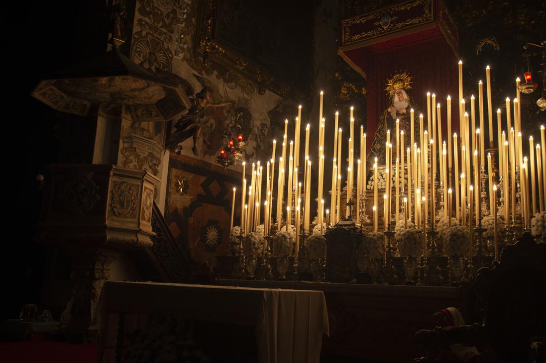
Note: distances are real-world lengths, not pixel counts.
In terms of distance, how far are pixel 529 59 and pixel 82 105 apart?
747 cm

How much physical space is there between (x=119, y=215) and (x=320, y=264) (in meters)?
2.36

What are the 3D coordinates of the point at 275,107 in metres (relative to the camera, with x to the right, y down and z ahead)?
(0.05, -1.55, 10.15)

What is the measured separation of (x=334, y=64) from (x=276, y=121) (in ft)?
10.1

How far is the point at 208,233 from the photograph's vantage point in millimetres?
8237

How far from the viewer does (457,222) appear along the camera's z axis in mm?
4751

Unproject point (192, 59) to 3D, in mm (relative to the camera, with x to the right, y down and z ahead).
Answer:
(-1375, -2086, 8364)

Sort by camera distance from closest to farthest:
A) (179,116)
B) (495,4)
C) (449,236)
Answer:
(449,236) → (179,116) → (495,4)

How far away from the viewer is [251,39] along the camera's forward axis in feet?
31.6

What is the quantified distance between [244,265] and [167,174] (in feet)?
8.14

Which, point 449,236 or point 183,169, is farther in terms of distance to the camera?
point 183,169

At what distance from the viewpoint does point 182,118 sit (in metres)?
7.69

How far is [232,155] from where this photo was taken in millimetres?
8445

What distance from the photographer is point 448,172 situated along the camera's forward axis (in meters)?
6.64

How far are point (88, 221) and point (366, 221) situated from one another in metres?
3.35

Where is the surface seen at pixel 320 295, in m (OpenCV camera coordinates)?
(0.35, 0.84, 3.53)

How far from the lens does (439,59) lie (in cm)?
979

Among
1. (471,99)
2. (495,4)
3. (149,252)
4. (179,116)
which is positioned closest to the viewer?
(471,99)

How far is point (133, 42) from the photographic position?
737 centimetres

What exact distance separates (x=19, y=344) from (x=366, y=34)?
25.0 ft

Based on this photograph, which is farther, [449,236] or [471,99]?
[471,99]

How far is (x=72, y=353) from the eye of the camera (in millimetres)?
4940

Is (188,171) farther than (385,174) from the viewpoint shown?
Yes
